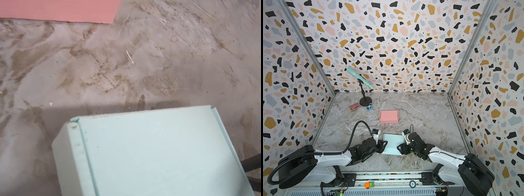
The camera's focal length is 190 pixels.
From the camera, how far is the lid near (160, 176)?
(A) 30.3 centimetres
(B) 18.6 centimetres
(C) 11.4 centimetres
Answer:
(C) 11.4 centimetres
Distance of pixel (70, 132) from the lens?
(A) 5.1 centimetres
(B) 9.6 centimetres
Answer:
(B) 9.6 centimetres
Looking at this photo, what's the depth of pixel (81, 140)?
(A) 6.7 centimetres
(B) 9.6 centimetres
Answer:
(B) 9.6 centimetres
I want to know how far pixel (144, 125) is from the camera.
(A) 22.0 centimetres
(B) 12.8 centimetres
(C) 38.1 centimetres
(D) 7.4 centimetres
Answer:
(B) 12.8 centimetres
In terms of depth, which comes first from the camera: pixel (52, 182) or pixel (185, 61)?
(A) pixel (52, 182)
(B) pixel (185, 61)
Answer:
(A) pixel (52, 182)
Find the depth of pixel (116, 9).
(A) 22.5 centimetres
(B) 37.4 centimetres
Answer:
(A) 22.5 centimetres
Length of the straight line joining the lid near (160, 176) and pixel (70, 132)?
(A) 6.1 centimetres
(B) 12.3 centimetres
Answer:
(A) 6.1 centimetres
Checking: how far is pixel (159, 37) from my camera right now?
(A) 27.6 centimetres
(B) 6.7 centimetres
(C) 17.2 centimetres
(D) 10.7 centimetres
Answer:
(A) 27.6 centimetres
